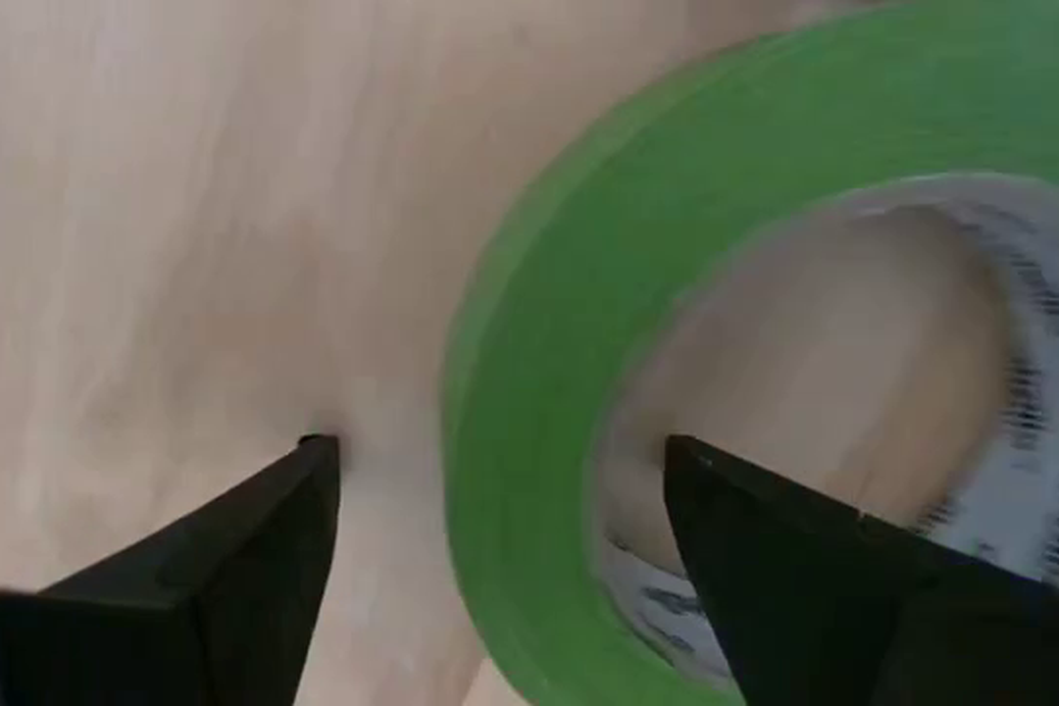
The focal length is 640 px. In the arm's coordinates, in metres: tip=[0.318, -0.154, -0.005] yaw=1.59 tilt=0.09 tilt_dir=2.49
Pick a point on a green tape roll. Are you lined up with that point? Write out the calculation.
Green tape roll: at (918, 89)
Spot straight below the gripper: (508, 469)
Offset right in the image ~ 0.044 m
Offset up in the image ~ 0.058 m
Image right, in the arm's axes = (cos(yaw), sin(yaw)) = (cos(1.59), sin(1.59)) = (-0.019, 1.000)
Image up, in the arm's axes = (-sin(yaw), cos(yaw)) = (-1.000, -0.019)
Move = offset right * image right + offset up * image up = 0.044 * (-0.019, 1.000) + 0.058 * (-1.000, -0.019) = (-0.059, 0.043) m
Goal = tip + move = (0.318, -0.154) + (-0.059, 0.043) = (0.259, -0.111) m
Length of the move = sqrt((-0.059)**2 + 0.043**2) = 0.073 m
Lined up (within 0.02 m)? 0.073 >= 0.02, so no
